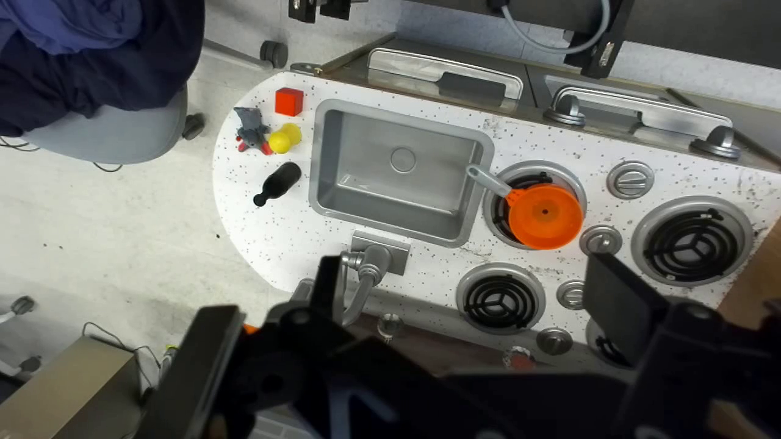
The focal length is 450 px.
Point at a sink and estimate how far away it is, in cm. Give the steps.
Location: (391, 172)
Opposite edges: (312, 155), (482, 193)
Span in the image = √((482 - 312)² + (193 - 155)²) = 174 px
Actual span ≈ 25.1 cm
Distance from the camera = focal length · actual span / span in the image = 450 · 25.1 / 174 = 64.9 cm
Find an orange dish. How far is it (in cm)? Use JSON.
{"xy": [540, 213], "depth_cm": 59.3}
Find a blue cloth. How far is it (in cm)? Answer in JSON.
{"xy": [99, 61], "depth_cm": 69.7}
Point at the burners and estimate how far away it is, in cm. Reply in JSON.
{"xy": [692, 245], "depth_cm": 57.5}
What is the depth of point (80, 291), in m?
1.761
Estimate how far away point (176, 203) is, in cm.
144.2
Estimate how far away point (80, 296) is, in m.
1.773
